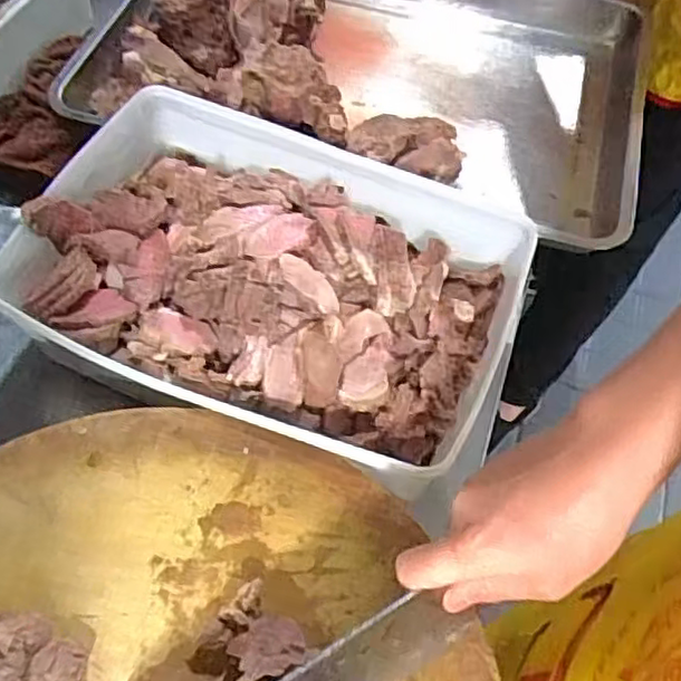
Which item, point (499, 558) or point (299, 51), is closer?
point (499, 558)

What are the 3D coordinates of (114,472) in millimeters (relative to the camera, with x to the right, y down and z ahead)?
(-150, 88, 477)

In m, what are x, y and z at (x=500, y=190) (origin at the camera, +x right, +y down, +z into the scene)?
(0.165, -0.155, 0.741)

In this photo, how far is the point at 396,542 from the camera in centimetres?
46.5

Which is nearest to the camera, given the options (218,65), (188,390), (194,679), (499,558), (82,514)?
(499,558)

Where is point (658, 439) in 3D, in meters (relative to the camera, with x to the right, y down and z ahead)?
(0.146, 0.046, 0.334)

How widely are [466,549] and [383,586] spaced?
0.119 m

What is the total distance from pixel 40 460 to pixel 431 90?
59.5cm

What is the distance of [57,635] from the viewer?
42.3cm

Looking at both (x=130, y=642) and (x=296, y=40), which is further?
(x=296, y=40)

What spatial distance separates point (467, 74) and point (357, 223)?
1.151ft

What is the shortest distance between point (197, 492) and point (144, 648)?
0.318 feet

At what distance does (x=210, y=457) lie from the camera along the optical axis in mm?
486

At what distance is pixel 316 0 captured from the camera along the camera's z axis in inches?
31.23

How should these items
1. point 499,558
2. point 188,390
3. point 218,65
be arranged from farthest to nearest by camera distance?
point 218,65 > point 188,390 > point 499,558

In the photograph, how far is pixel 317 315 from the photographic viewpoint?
0.542 m

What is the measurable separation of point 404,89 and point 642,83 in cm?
30.6

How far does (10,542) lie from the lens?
449mm

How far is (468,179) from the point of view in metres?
0.744

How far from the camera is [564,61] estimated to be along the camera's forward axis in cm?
86.5

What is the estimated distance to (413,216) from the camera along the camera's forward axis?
645 millimetres

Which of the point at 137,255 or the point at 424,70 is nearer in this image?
the point at 137,255

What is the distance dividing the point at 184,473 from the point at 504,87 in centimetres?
59.8
